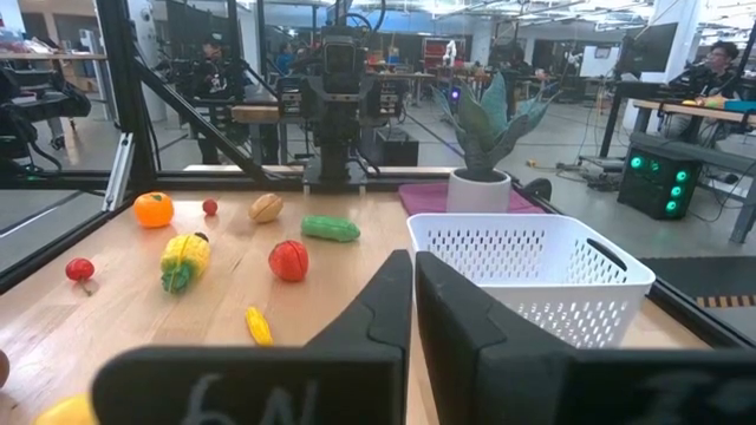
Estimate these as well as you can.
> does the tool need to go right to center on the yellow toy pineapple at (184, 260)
no
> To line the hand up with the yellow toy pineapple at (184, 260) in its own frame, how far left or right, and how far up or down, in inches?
Shift 8.8 inches left and 5.7 inches down.
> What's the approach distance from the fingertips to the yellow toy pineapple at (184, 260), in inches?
11.1 inches along the approach axis.
